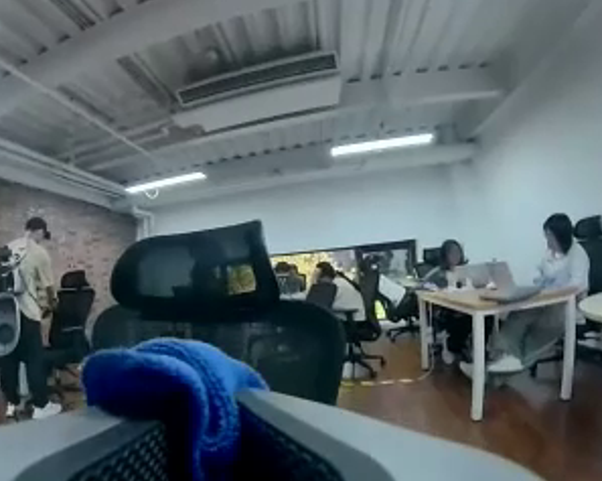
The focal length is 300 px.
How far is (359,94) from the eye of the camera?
3189mm

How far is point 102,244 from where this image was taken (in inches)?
167.14

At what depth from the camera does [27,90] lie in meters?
1.69

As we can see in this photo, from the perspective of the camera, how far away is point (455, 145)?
4.22 m

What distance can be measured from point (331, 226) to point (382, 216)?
786mm

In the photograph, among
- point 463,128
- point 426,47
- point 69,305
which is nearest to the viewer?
point 69,305

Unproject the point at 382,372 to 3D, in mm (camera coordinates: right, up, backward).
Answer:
(809, -1237, -2882)

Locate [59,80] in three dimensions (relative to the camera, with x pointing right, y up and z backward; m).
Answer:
(-1.796, 1.296, -1.733)

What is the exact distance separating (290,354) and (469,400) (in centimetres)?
222.1

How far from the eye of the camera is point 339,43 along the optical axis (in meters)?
2.53

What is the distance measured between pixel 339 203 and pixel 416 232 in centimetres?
124.7

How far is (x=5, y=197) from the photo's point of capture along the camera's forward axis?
2441 millimetres

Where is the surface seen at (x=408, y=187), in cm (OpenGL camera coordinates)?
(165.6, 79.1, -477.9)

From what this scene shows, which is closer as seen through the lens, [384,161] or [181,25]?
[181,25]

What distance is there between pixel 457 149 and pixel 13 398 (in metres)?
5.74

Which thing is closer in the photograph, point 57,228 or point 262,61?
point 262,61

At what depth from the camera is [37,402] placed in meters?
1.68

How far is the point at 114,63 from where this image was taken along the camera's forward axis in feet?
6.84

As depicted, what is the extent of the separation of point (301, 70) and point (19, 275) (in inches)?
110.43

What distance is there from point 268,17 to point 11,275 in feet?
9.34

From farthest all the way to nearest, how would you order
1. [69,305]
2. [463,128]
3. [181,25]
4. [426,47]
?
[463,128], [426,47], [69,305], [181,25]

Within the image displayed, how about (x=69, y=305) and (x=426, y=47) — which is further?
(x=426, y=47)

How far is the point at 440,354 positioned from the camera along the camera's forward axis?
3143 mm
